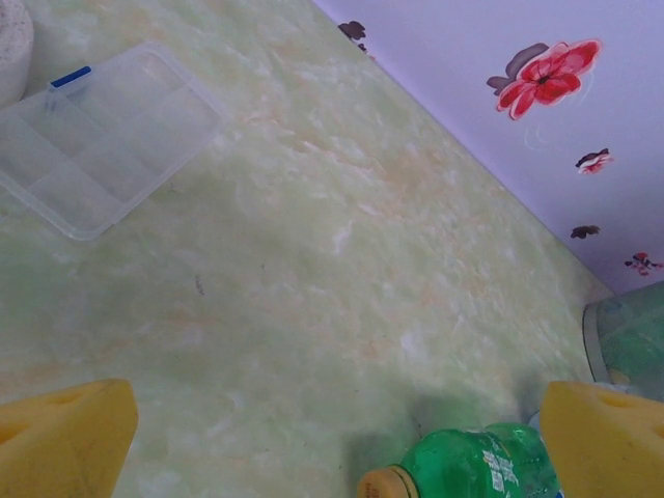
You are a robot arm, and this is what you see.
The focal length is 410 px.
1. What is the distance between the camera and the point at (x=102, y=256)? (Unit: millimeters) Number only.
202
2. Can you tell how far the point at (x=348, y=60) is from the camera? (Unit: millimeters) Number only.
425
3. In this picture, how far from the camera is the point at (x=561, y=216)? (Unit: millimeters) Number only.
642
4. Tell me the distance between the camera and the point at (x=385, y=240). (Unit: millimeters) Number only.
352
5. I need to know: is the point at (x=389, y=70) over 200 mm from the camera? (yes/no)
yes
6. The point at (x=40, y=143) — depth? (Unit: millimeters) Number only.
196
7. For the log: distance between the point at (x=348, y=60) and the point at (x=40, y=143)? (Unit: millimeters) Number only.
314
